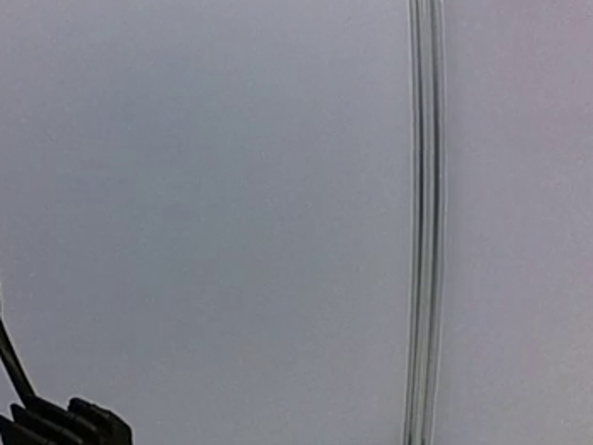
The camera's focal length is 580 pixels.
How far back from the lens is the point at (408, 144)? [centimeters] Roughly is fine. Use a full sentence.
The point at (408, 144) appears at a camera distance of 76 cm.
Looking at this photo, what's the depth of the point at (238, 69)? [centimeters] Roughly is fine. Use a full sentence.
The point at (238, 69) has a depth from the camera of 63 cm.
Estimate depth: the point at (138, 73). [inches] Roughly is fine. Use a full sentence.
The point at (138, 73) is at a depth of 23 in.
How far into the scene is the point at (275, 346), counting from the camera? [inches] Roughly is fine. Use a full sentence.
From the viewpoint of this photo, the point at (275, 346) is 28 in away.
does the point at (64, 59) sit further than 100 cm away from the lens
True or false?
false
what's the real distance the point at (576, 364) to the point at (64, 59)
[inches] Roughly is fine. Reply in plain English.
Straight-line distance, the point at (576, 364) to the point at (64, 59): 25 in.
